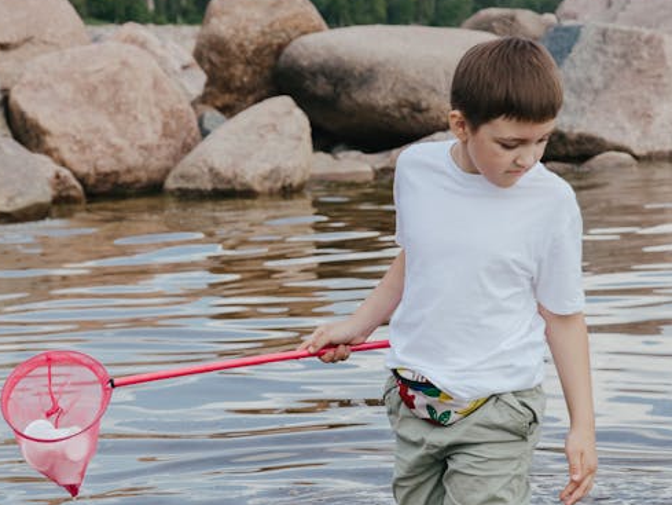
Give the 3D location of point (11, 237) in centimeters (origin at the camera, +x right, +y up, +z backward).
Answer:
(-265, 12, -1165)

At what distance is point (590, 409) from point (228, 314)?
482cm

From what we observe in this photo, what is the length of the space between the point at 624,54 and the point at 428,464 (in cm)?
1469

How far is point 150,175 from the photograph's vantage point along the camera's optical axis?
15512 mm

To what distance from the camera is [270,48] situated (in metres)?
19.1

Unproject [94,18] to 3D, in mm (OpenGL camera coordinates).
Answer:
(-12666, 12240, -74976)

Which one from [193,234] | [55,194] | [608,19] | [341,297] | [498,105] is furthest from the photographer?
[608,19]

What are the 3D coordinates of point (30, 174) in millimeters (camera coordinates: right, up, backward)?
(-2830, 728, -13232)

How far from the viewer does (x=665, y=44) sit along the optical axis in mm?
17348

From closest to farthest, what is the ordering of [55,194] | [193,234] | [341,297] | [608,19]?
1. [341,297]
2. [193,234]
3. [55,194]
4. [608,19]

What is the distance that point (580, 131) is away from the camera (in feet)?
56.0

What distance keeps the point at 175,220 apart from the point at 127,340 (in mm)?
5456

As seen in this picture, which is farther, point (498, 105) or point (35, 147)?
point (35, 147)

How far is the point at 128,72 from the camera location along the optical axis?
15.2 metres

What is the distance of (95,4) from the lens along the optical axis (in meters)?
75.6

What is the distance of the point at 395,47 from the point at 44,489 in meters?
13.5

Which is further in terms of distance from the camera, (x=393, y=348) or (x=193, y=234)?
(x=193, y=234)

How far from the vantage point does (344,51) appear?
17991mm

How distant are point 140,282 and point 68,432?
18.2 feet

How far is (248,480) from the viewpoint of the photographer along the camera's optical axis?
485 centimetres

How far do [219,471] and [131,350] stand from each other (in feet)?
7.08

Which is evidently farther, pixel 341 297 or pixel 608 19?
pixel 608 19

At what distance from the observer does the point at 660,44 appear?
17330mm
